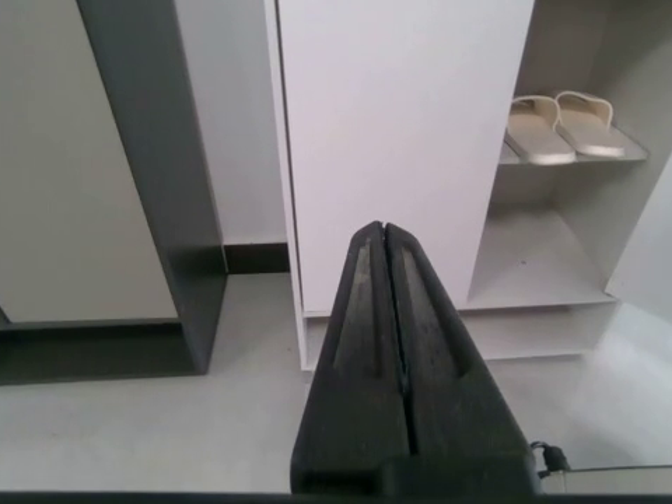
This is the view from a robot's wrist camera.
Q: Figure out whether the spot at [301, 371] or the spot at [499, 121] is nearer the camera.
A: the spot at [499, 121]
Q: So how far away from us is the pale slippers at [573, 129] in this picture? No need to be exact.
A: around 65 cm
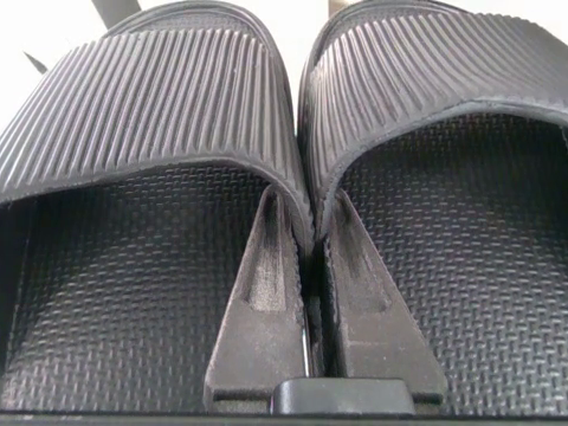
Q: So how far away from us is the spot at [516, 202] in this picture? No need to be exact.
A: around 13 cm
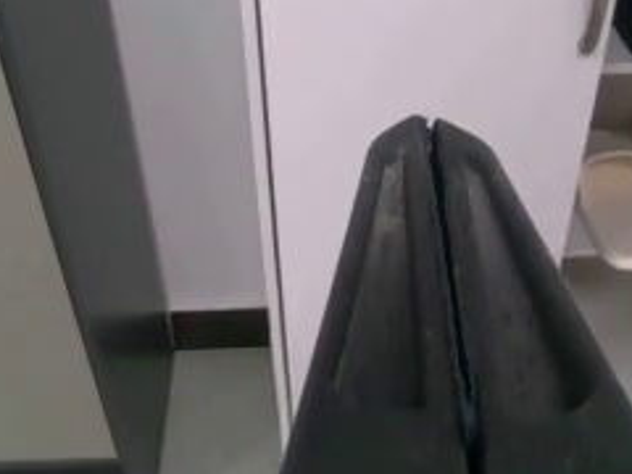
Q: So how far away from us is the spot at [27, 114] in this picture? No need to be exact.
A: around 63 cm
